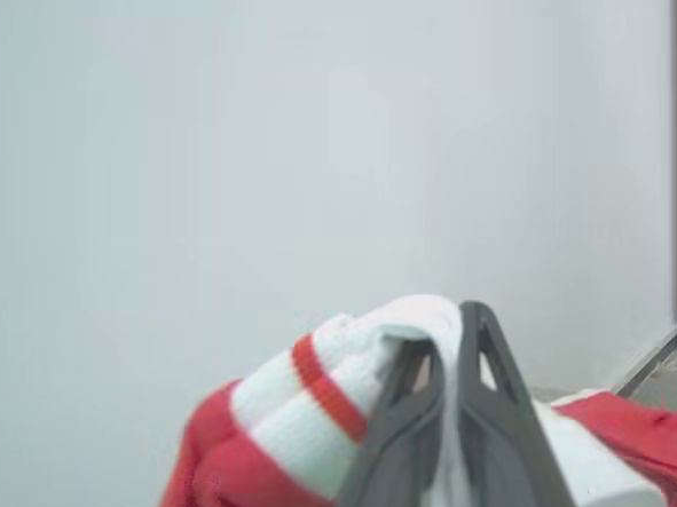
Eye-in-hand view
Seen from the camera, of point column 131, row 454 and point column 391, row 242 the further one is point column 391, row 242.
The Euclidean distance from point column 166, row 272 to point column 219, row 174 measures 0.101m.
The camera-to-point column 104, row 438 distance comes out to 0.478m.
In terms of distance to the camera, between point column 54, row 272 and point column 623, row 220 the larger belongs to point column 623, row 220.
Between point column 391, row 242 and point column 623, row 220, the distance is 0.670m.
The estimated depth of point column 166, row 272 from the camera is 0.510m.
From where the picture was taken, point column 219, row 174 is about 0.538m away.
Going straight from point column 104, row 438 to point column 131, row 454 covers 0.028m.
